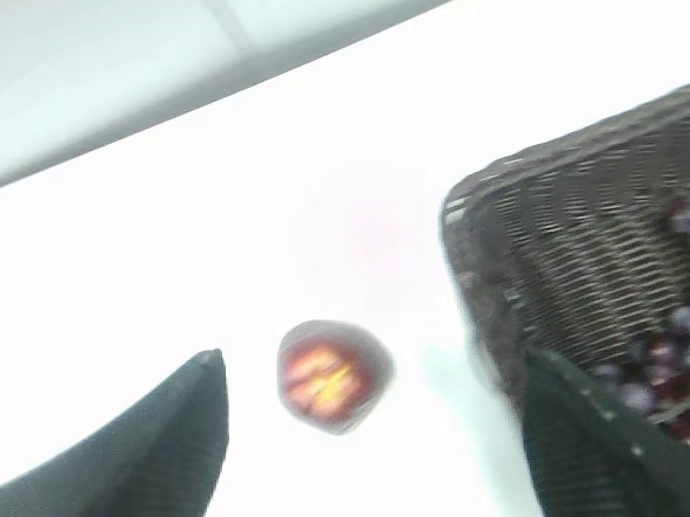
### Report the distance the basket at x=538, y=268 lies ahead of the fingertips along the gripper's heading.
225 mm

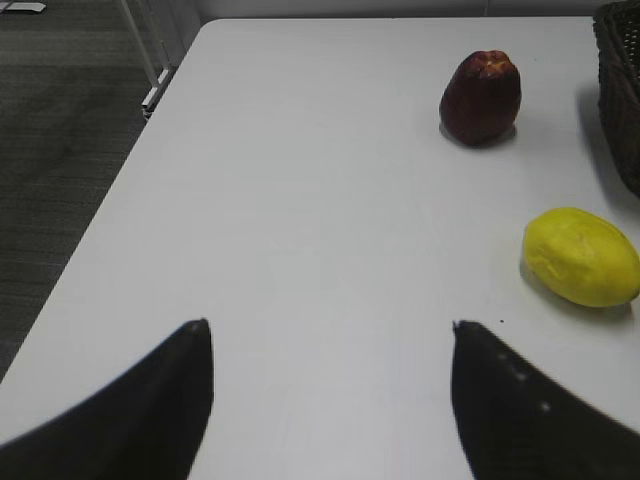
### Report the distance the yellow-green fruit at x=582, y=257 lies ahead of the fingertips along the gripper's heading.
254 mm

